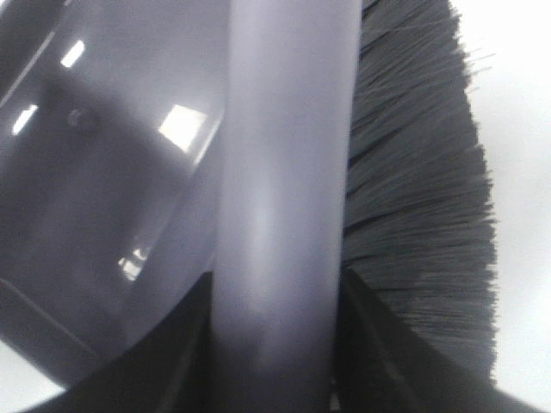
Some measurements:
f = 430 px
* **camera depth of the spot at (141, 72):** 14.6 cm
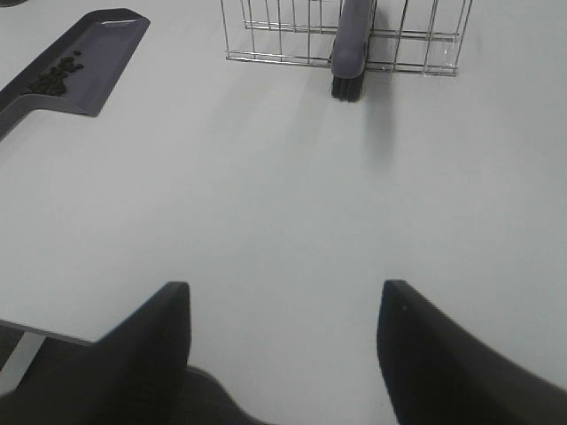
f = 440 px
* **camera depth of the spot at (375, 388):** 32.3 cm
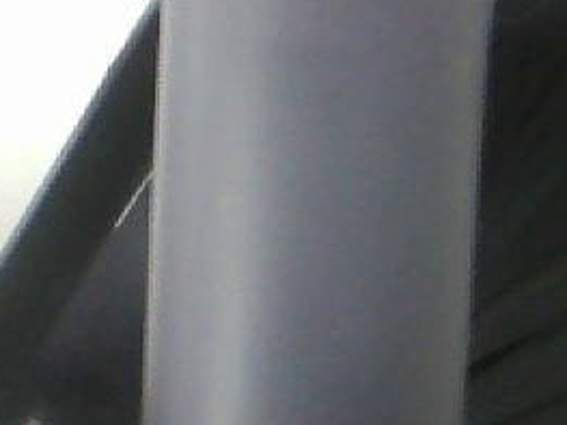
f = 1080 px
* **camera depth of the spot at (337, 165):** 8.5 cm
